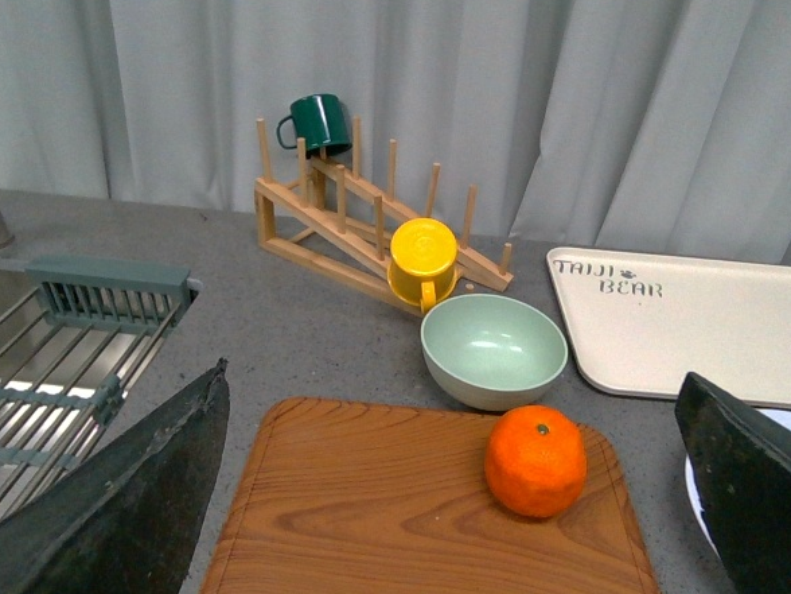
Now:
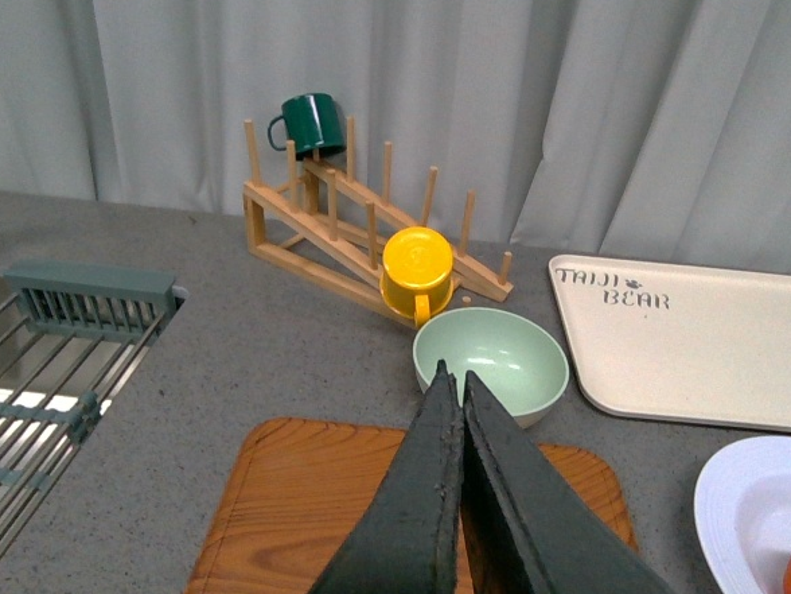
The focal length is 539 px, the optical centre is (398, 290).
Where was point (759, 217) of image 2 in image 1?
[747, 210]
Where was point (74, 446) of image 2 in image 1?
[100, 427]
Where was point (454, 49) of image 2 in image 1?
[454, 51]
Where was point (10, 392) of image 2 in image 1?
[30, 383]
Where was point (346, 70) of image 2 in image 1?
[352, 72]
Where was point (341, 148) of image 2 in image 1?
[346, 147]
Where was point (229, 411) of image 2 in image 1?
[247, 392]
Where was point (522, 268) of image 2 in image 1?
[522, 260]
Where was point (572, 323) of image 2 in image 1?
[570, 311]
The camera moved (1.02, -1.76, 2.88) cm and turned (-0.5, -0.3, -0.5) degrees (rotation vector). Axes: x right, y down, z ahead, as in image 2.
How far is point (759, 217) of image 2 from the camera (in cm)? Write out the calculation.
In image 1: (747, 210)
Lens distortion: small
Corrected for the turn = (747, 210) rotated by (0.5, 0.3, 0.5) degrees = (752, 208)
Parallax in y = 208 - 217 = -9 px, too small to triangulate
Estimated depth ≈ 70.0 cm
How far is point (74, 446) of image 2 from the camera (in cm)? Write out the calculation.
In image 1: (100, 427)
Lens distortion: small
Corrected for the turn = (100, 427) rotated by (0.5, 0.3, 0.5) degrees = (103, 419)
Parallax in x = 103 - 74 = 29 px
Pixels from centre = 103 - 398 = -295 px
Depth = (focal length · move right - pixels from centre · move ahead) / parallax = (539 · 1.02 - (-295) · 2.88) / 29 = (549.78 - (-849.6)) / 29 = 1399.38 / 29 = 48.3 cm
